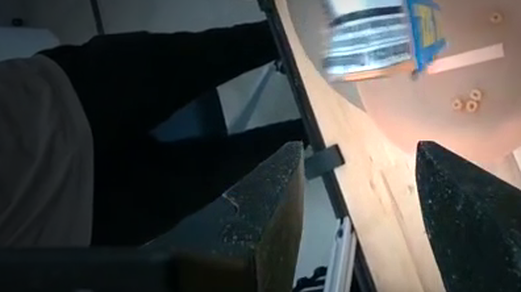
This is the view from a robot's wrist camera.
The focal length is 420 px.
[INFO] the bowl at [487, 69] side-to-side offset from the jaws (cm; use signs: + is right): 13
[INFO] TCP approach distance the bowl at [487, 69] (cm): 25
